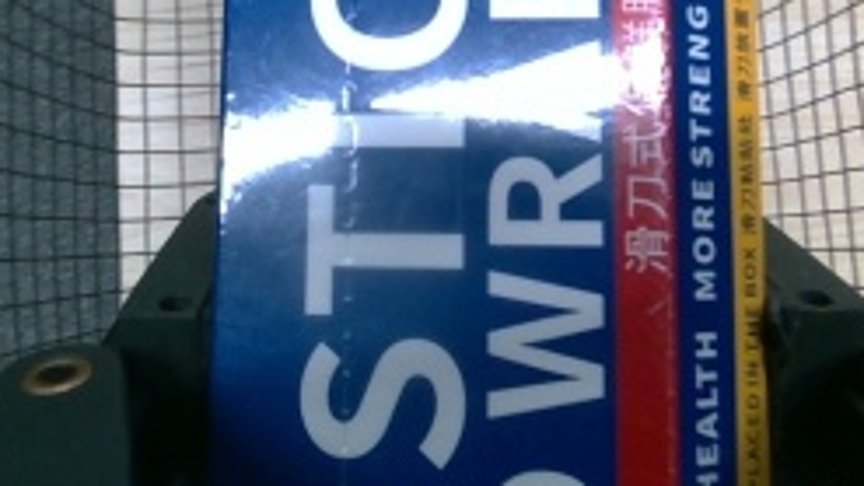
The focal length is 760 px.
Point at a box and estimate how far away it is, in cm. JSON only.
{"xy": [487, 431], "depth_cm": 5.6}
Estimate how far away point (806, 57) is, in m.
0.335
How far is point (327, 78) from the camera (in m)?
0.059
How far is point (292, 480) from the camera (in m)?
0.057
